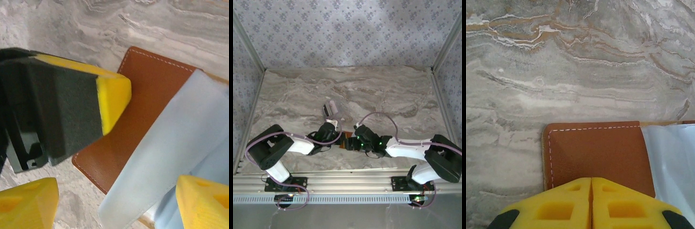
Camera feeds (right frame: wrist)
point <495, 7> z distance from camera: 9.0 cm
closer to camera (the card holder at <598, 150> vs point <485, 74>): point <485, 74>
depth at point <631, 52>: 13.4 cm
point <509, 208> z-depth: 6.6 cm
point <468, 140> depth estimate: 7.7 cm
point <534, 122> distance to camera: 9.2 cm
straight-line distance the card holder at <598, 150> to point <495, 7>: 7.9 cm
